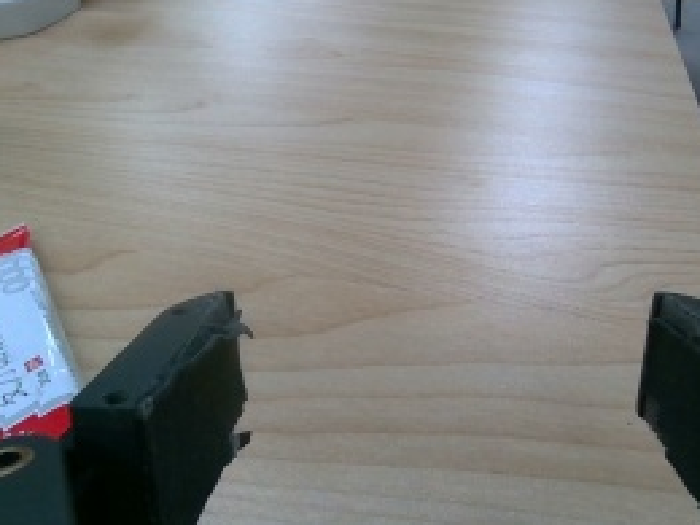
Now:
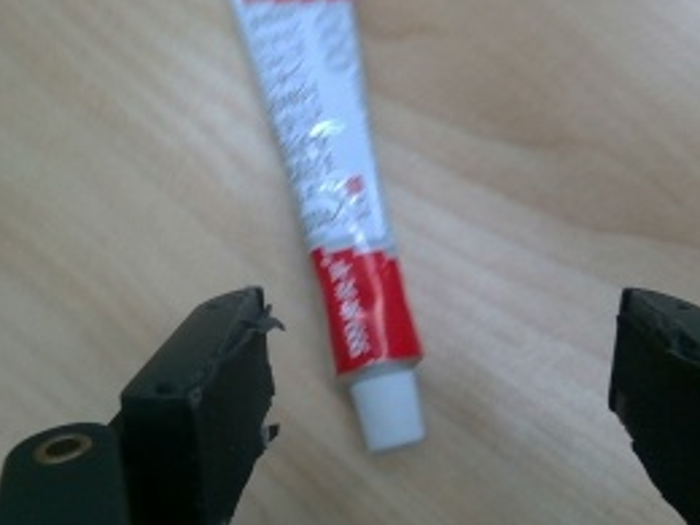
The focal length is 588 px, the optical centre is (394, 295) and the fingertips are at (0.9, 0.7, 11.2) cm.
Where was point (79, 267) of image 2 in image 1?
out of view
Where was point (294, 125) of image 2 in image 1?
out of view
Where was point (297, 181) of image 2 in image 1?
out of view
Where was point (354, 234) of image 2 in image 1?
[37, 401]
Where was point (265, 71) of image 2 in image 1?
out of view
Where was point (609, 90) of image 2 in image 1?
[293, 236]
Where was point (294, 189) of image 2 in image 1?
out of view
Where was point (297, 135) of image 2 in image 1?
out of view
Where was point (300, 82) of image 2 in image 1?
out of view
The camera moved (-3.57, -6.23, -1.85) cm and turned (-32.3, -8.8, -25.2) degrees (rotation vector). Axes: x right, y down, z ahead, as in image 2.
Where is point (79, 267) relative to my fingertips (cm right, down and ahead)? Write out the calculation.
In image 1: out of view, so can't triangulate
Depth ≈ 14.5 cm
Right of the camera = (x - centre x) · depth / focal length = (79 - 394) · 14.5 / 588 = -7.8 cm
Down from the camera = (y - centre y) · depth / focal length = (267 - 295) · 14.5 / 588 = -0.7 cm
From the fingertips = (right, down, depth) - fingertips = (-7.8, -0.7, 14.5) - (0.9, 0.7, 11.2) = (-8.7, -1.4, 3.3) cm
Between the fingers? no
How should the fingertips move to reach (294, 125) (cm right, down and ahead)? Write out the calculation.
In image 1: out of view, so can't triangulate
Depth ≈ 14.7 cm
Right of the camera = (x - centre x) · depth / focal length = (294 - 394) · 14.7 / 588 = -2.5 cm
Down from the camera = (y - centre y) · depth / focal length = (125 - 295) · 14.7 / 588 = -4.2 cm
From the fingertips = (right, down, depth) - fingertips = (-2.5, -4.2, 14.7) - (0.9, 0.7, 11.2) = (-3.4, -4.9, 3.5) cm
Between the fingers? no
